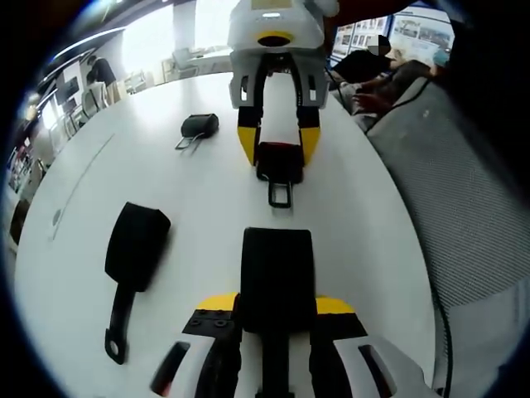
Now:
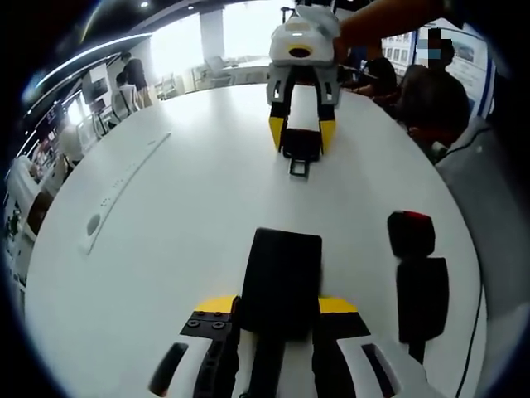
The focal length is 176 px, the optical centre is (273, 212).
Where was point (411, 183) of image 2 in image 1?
[323, 147]
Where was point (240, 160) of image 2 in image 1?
[154, 144]
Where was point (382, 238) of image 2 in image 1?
[254, 199]
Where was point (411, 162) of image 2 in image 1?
[333, 129]
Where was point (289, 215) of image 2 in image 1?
[171, 183]
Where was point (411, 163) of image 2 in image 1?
[334, 130]
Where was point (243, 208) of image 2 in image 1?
[142, 182]
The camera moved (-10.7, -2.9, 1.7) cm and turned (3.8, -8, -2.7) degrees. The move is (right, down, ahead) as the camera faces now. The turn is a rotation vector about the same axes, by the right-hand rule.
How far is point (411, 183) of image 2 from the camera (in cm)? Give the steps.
In image 1: (323, 147)
Lens distortion: too large to triangulate
Estimated depth ≈ 20.8 cm
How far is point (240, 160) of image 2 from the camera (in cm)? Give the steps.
In image 1: (154, 144)
Lens distortion: too large to triangulate
Estimated depth ≈ 23.5 cm
